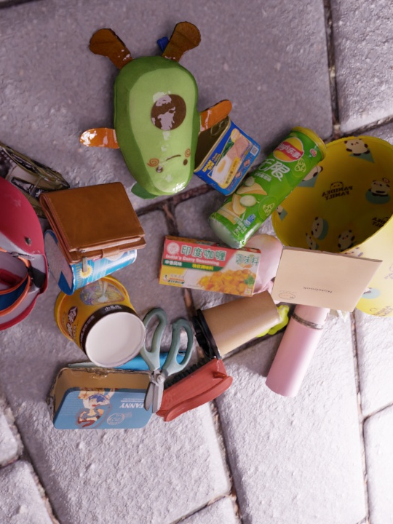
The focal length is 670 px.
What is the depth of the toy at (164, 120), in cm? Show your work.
Opposite edges: (178, 23), (176, 192)
True size across the line of sight: about 23.6 cm
Apparent size = sqrt((178 - 176)^2 + (192 - 23)^2) = 169 px
Distance = focal length * true size / apparent size = 670 * 23.6 / 169 = 93.6 cm
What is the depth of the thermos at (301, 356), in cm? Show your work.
Opposite edges: (314, 306), (278, 394)
True size across the line of sight: about 18.0 cm
Apparent size = sqrt((314 - 278)^2 + (394 - 306)^2) = 95 px
Distance = focal length * true size / apparent size = 670 * 18.0 / 95 = 126.9 cm
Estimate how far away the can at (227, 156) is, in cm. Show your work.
Opposite edges: (240, 128), (204, 181)
True size across the line of sight: about 9.9 cm
Apparent size = sqrt((240 - 204)^2 + (181 - 128)^2) = 64 px
Distance = focal length * true size / apparent size = 670 * 9.9 / 64 = 103.6 cm
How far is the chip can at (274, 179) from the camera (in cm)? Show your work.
Opposite edges: (316, 133), (219, 238)
True size across the line of sight: about 22.7 cm
Apparent size = sqrt((316 - 219)^2 + (238 - 133)^2) = 143 px
Distance = focal length * true size / apparent size = 670 * 22.7 / 143 = 106.4 cm
